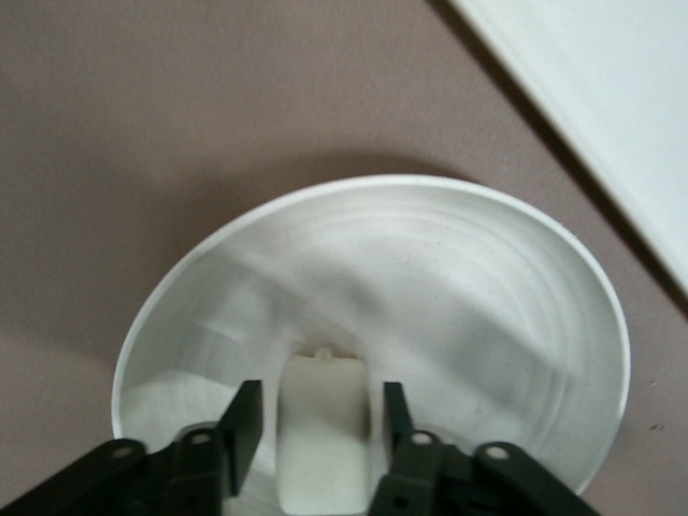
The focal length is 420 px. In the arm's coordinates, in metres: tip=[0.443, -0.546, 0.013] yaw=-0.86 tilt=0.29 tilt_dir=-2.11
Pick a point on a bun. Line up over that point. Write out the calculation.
Bun: at (321, 429)
Going straight down, the gripper lands at: (321, 420)
Error right in the image ≈ -0.001 m
Error up in the image ≈ 0.008 m (measured parallel to the ground, though from here the point appears below the landing spot)
Image right, in the arm's axes = (cos(yaw), sin(yaw)) = (cos(-0.86), sin(-0.86)) = (0.652, -0.758)
Image up, in the arm's axes = (-sin(yaw), cos(yaw)) = (0.758, 0.652)
Move = error right × image right + error up × image up = -0.001 × (0.652, -0.758) + 0.008 × (0.758, 0.652) = (0.005, 0.006) m
Goal = tip + move = (0.443, -0.546) + (0.005, 0.006) = (0.448, -0.540) m
Length of the move = √(0.005² + 0.006²) = 0.008 m
Lined up to begin with (within 0.02 m)? 0.008 < 0.02, so yes
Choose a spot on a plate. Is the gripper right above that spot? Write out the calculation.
Plate: at (430, 281)
Going straight down, the gripper lands at: (321, 420)
Error right in the image ≈ 0.044 m
Error up in the image ≈ 0.052 m
Image right, in the arm's axes = (cos(yaw), sin(yaw)) = (cos(-0.86), sin(-0.86)) = (0.652, -0.758)
Image up, in the arm's axes = (-sin(yaw), cos(yaw)) = (0.758, 0.652)
Move = error right × image right + error up × image up = 0.044 × (0.652, -0.758) + 0.052 × (0.758, 0.652) = (0.068, 0.001) m
Goal = tip + move = (0.443, -0.546) + (0.068, 0.001) = (0.511, -0.545) m
Length of the move = √(0.068² + 0.001²) = 0.068 m
Lined up (within 0.02 m)? 0.068 ≥ 0.02, so no
